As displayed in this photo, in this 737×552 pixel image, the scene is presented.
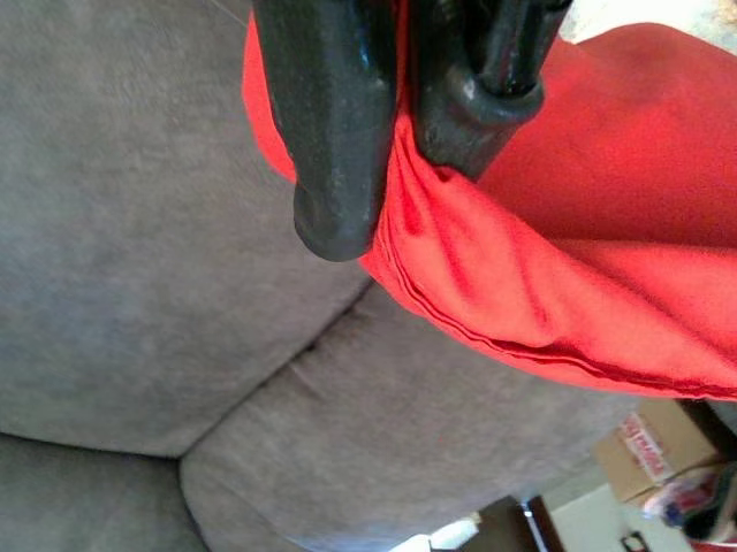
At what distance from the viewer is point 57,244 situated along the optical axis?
354 mm

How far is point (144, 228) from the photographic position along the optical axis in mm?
353

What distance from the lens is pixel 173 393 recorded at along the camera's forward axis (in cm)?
48.6

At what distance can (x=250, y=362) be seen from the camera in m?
0.463

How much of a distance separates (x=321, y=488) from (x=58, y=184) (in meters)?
0.372

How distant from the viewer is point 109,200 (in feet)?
1.144

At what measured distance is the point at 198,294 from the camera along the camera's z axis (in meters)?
0.374

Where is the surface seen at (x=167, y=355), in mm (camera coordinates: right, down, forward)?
(-194, 82, 446)

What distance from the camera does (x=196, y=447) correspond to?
560 mm

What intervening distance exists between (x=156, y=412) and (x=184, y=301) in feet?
0.601

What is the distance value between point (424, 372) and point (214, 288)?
196 millimetres

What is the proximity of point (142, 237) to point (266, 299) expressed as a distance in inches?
4.32

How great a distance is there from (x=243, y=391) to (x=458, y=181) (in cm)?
48.7

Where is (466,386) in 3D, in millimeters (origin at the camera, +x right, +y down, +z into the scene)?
(85, 103, 409)

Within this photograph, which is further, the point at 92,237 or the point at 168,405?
the point at 168,405

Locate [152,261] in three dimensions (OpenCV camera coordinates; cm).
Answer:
(-16.9, -0.7, 36.2)

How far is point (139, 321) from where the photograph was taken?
41.4 cm

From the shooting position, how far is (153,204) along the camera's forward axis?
1.149 ft

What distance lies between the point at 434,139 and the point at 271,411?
0.479 m
